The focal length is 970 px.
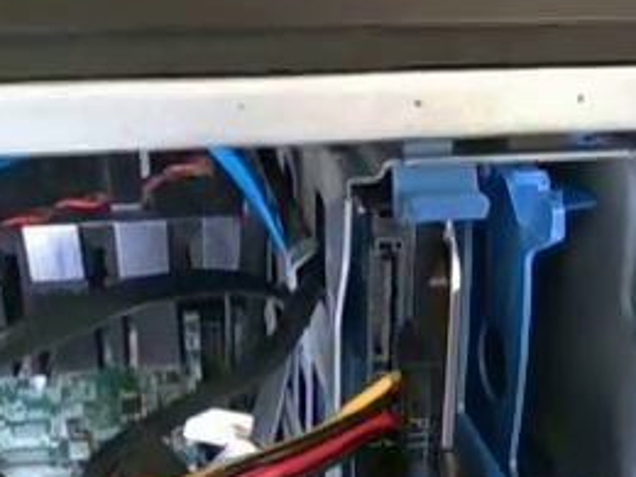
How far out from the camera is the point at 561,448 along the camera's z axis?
0.26 metres

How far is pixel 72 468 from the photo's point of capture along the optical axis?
339 mm

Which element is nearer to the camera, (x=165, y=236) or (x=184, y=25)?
(x=184, y=25)

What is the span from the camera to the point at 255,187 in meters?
0.21

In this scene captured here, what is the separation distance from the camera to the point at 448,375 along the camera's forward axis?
0.20 meters

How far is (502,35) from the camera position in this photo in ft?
0.50

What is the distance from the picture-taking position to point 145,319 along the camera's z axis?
0.24 m

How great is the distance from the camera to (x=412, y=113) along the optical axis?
0.15m

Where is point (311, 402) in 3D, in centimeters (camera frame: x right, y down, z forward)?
(-0.1, 4.2, 24.9)

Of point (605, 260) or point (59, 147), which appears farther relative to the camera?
point (605, 260)

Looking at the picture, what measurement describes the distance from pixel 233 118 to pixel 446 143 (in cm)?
4.7

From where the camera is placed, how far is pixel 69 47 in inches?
5.61

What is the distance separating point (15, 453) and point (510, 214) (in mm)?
204

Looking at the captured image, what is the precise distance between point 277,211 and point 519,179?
6.2cm

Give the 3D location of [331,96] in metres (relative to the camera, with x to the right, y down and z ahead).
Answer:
(0.002, -0.022, 0.152)

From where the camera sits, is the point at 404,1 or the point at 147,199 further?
the point at 147,199

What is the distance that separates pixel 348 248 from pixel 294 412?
0.11 meters
